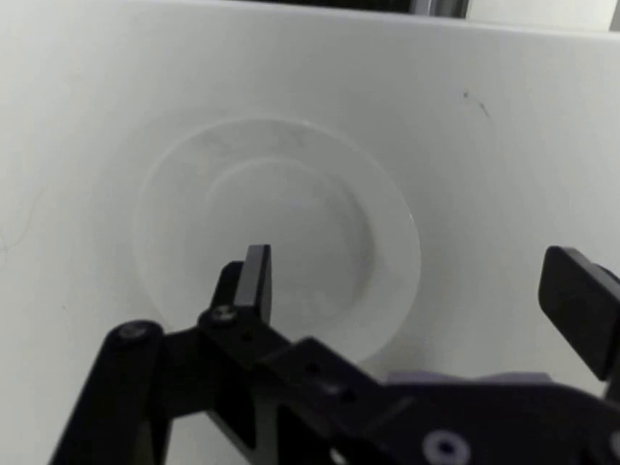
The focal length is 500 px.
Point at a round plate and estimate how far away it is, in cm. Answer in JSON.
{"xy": [292, 224], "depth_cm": 32.3}
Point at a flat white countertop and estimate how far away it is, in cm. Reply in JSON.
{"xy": [539, 131], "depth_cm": 27.8}
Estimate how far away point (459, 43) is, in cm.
27.0
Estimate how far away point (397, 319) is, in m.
0.319
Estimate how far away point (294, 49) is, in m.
0.287
